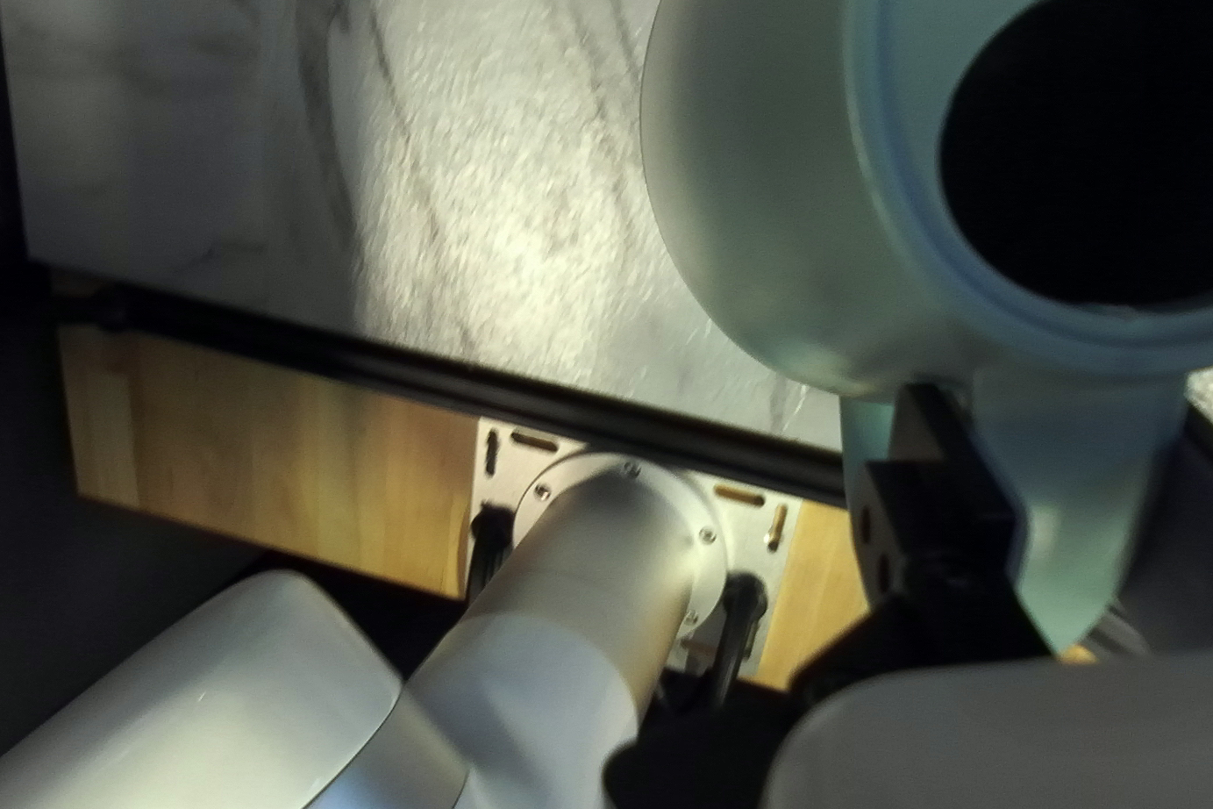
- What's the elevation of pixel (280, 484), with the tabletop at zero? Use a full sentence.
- Relative to the tabletop, the height of pixel (280, 484) is 0.000 metres.
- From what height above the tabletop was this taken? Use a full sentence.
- The lens's height over the tabletop is 0.455 metres.
